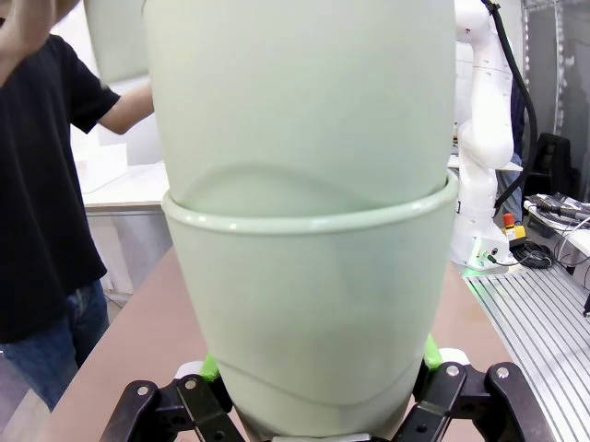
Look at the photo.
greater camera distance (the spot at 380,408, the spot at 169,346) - The spot at 169,346
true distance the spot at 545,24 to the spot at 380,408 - 4539 millimetres
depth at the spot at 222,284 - 68 millimetres
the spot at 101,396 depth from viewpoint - 333 millimetres
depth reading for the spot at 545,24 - 2588 millimetres
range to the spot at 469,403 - 83 millimetres
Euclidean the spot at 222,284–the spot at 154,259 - 2528 millimetres
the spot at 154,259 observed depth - 2357 millimetres
